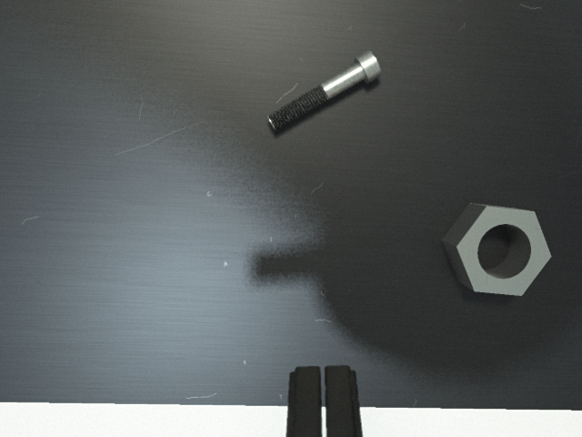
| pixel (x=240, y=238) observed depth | 23.3 centimeters. |
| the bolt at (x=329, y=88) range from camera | 21.7 centimeters. |
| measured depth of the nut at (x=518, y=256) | 22.6 centimeters. |
